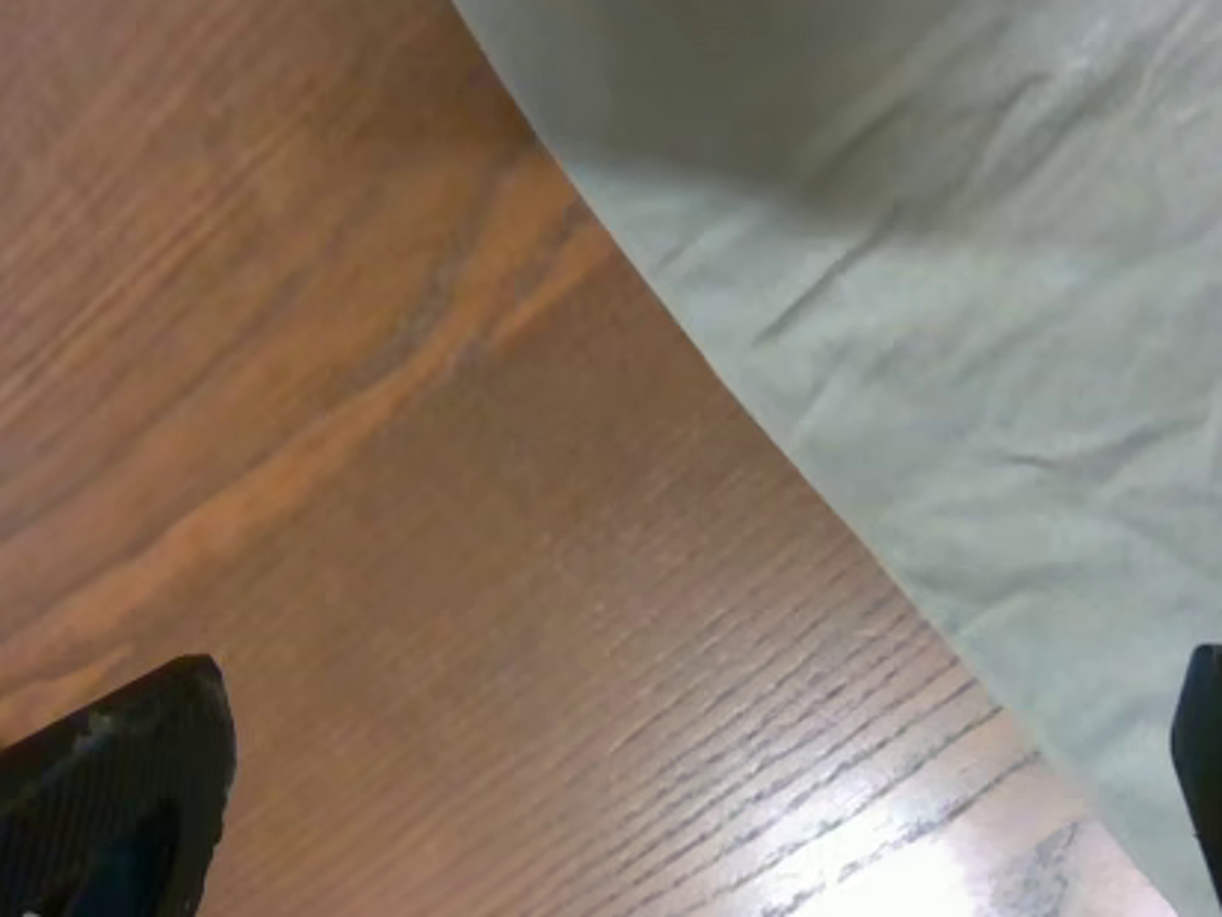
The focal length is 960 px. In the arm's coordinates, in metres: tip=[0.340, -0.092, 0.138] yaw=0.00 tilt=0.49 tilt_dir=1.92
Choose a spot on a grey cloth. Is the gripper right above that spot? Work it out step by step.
Grey cloth: at (1108, 158)
Spot straight below the gripper: (805, 536)
Error right in the image: about 0.067 m
Error up in the image: about 0.087 m
Image right, in the arm's axes = (cos(yaw), sin(yaw)) = (cos(0.00), sin(0.00)) = (1.000, 0.000)
Image up, in the arm's axes = (-sin(yaw), cos(yaw)) = (0.000, 1.000)
Move = error right * image right + error up * image up = 0.067 * (1.000, 0.000) + 0.087 * (0.000, 1.000) = (0.067, 0.087) m
Goal = tip + move = (0.340, -0.092) + (0.067, 0.087) = (0.407, -0.005) m
Distance to move = sqrt(0.067^2 + 0.087^2) = 0.110 m
Lined up (within 0.02 m)? 0.110 >= 0.02, so no
